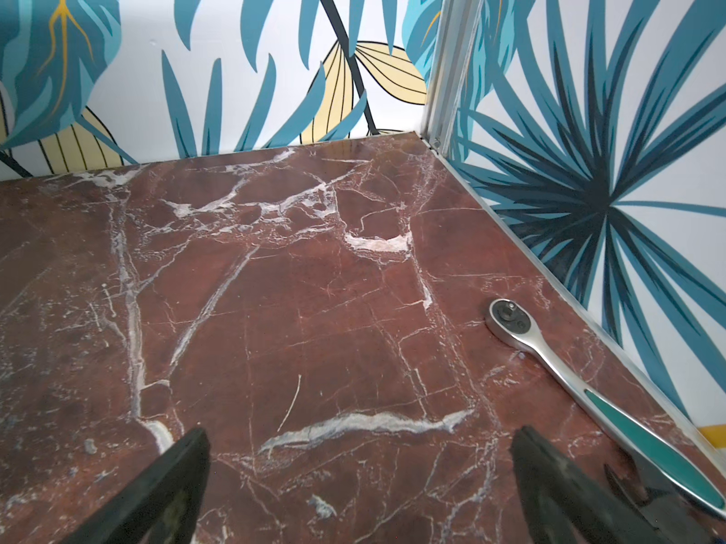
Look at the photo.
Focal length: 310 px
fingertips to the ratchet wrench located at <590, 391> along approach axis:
3.2 in
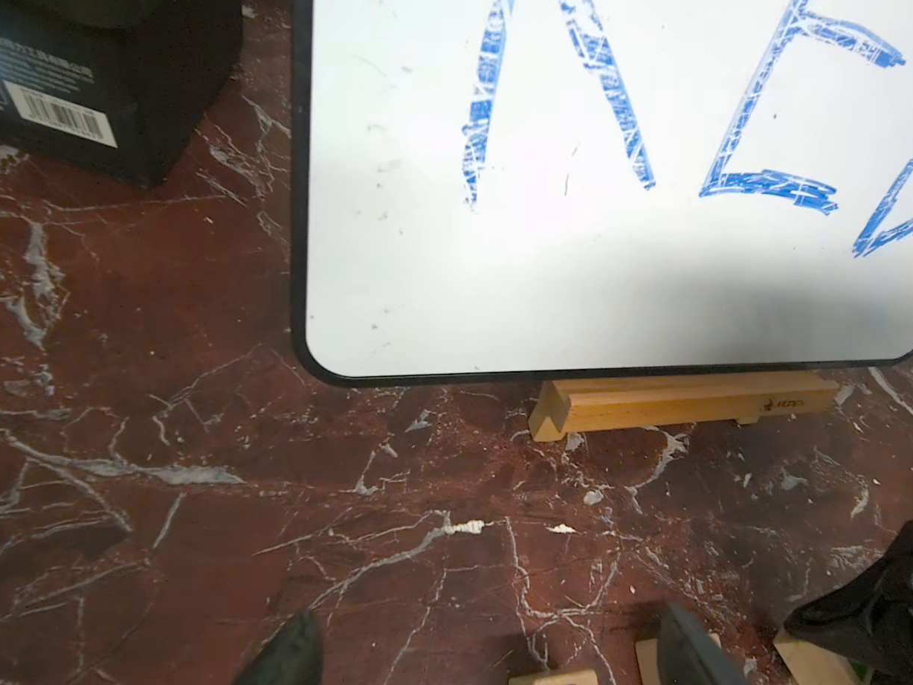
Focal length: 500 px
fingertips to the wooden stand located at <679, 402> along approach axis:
6.1 in
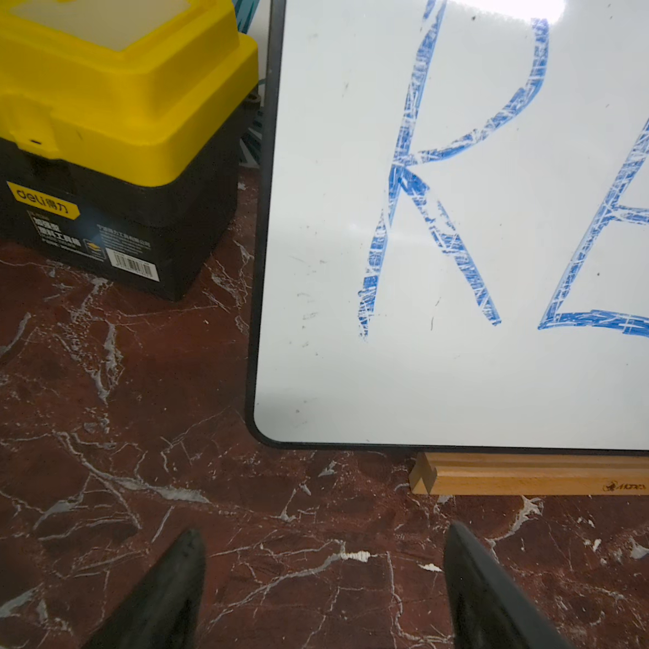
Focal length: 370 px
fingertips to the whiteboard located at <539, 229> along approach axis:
4.9 in
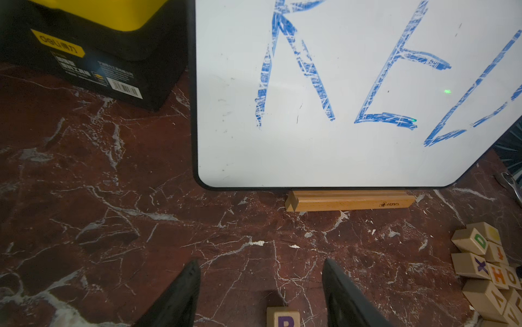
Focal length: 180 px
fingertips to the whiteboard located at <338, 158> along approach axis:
5.4 in
